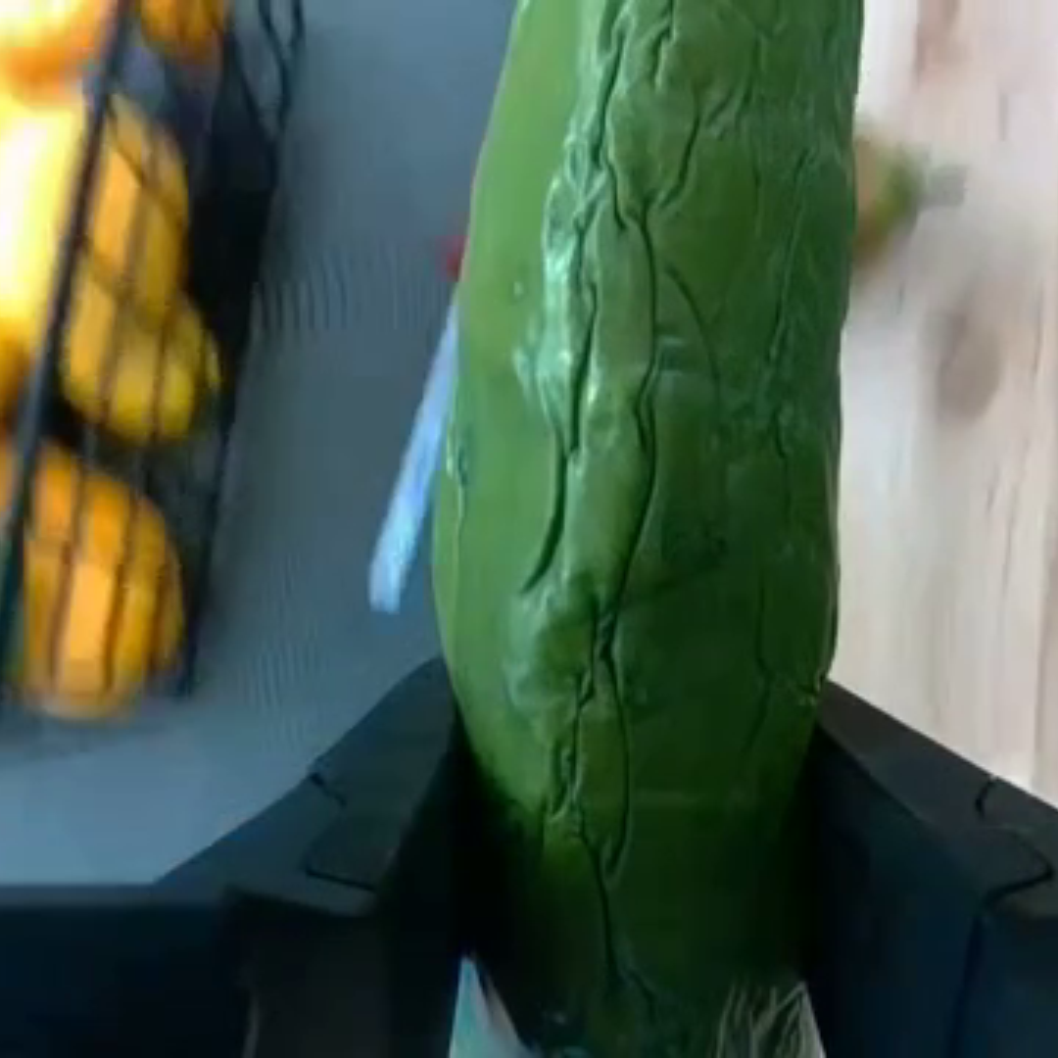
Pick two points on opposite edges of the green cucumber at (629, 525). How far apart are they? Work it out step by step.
Real size ≈ 3.6 cm
Edge pixels: (432, 517), (837, 534)
Size in pixels = √((837 - 432)² + (534 - 517)²) = 405 px
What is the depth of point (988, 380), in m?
0.26
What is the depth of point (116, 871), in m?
0.28
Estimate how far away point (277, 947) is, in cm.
3.9
